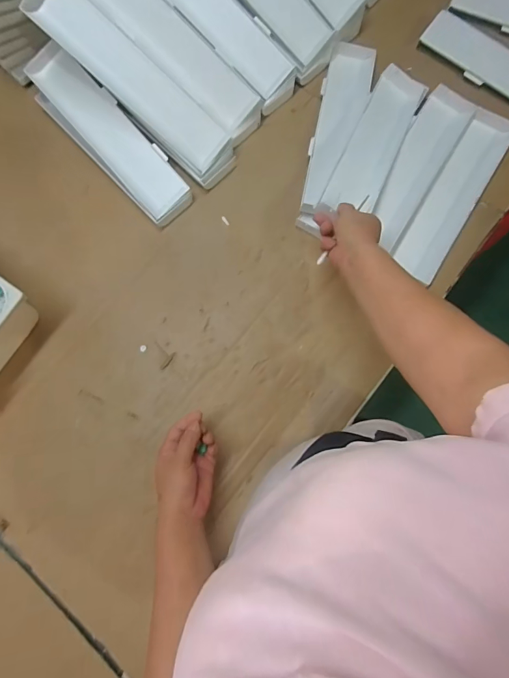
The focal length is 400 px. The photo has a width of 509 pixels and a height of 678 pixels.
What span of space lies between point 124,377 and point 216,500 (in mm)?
224

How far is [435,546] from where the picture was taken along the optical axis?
20.3 cm

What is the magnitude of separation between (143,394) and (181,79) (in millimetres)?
498

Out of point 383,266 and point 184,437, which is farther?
point 184,437

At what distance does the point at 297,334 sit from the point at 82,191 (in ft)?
1.388

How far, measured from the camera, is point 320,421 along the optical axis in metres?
0.614

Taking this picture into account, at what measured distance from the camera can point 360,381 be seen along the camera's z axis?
60.7 cm

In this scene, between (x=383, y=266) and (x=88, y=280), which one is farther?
(x=88, y=280)

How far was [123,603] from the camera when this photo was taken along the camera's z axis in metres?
0.562

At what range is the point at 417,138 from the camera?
2.144 ft

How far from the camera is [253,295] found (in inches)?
25.23

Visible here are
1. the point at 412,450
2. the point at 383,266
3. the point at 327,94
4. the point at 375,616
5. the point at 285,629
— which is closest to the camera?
the point at 375,616

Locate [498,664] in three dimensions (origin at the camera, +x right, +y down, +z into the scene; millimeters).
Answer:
(86, 114, 157)

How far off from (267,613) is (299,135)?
682 mm

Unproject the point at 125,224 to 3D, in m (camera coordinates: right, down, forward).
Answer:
(-0.210, -0.188, 0.633)

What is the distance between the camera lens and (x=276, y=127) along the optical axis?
27.06 inches

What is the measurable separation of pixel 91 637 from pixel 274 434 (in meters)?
0.364

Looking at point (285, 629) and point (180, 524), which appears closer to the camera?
point (285, 629)

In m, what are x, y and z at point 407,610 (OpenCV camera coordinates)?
(0.066, 0.116, 0.188)

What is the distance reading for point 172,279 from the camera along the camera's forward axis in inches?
24.92

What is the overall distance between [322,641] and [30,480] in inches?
21.14

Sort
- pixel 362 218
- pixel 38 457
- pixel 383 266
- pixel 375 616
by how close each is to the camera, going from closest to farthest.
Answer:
pixel 375 616
pixel 383 266
pixel 362 218
pixel 38 457

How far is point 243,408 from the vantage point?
62.1 centimetres
